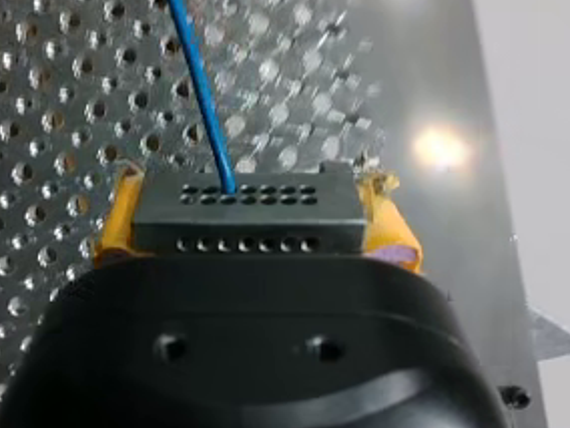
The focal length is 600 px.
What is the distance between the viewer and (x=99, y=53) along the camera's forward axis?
0.262 meters

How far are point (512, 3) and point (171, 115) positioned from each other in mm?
158

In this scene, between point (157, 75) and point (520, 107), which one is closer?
point (157, 75)

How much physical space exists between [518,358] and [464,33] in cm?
15.1

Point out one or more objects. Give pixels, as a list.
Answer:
- connector (247, 220)

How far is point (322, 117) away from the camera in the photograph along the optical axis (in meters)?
0.273

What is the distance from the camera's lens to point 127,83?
264 mm

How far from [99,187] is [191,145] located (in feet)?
0.153

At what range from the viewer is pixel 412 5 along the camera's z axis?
0.270 metres

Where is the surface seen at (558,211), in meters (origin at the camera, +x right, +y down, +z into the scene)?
(0.129, -0.001, 0.298)

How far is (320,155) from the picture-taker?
0.902 ft

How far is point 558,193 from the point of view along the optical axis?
297 millimetres

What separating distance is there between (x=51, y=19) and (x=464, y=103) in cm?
18.6

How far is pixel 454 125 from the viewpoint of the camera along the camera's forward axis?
27.8cm

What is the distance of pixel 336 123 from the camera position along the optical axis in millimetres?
274

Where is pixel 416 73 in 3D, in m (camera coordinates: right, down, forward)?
(0.057, -0.062, 0.274)

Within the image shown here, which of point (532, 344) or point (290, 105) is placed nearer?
point (290, 105)

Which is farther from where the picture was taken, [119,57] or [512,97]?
[512,97]
